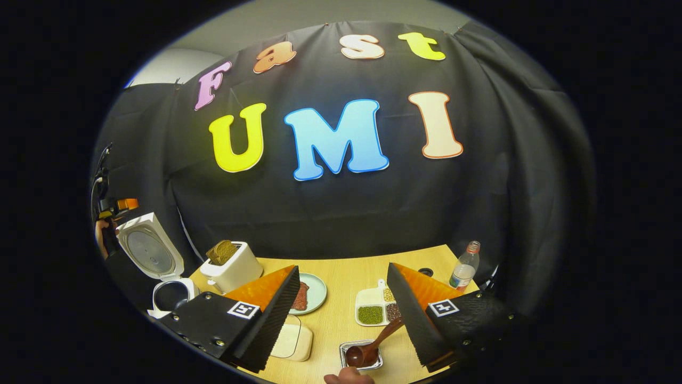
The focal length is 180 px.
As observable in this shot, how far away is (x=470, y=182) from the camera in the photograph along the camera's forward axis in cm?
52.1

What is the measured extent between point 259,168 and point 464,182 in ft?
2.601

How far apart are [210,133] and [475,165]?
3.773ft

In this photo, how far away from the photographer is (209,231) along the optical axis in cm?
70.5

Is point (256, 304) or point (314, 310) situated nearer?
point (256, 304)

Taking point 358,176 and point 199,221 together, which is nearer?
point 358,176

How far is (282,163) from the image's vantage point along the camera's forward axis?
0.591 m

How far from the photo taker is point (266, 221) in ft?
2.144

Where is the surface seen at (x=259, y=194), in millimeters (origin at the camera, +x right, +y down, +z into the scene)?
(-326, -1, 628)

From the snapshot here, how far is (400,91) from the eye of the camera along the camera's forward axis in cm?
48.8

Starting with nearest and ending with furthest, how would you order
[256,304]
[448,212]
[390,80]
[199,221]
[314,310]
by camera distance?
1. [256,304]
2. [314,310]
3. [390,80]
4. [448,212]
5. [199,221]

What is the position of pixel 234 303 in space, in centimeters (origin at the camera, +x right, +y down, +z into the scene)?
(-5.9, 6.7, 6.1)

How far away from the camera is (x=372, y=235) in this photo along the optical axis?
0.621 metres

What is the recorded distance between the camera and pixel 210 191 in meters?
0.646

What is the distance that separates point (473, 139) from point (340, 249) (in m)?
0.722

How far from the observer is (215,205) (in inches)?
26.07

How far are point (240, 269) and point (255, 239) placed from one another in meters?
0.255
